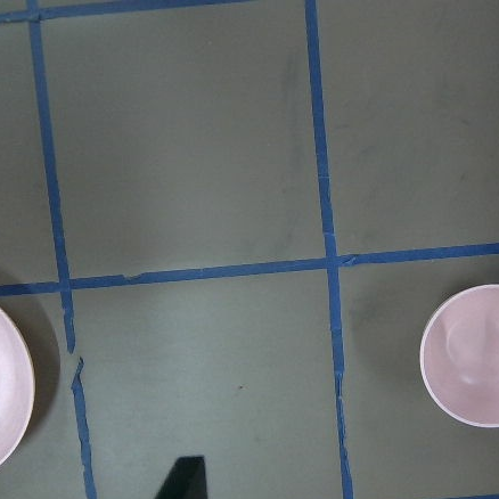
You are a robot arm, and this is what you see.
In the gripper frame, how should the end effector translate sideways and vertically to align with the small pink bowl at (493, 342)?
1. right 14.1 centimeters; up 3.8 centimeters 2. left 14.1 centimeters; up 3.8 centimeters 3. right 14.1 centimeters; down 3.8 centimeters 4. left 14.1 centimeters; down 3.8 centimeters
3. right 14.1 centimeters; down 3.8 centimeters
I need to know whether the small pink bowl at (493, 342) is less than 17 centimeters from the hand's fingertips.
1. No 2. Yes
1. No
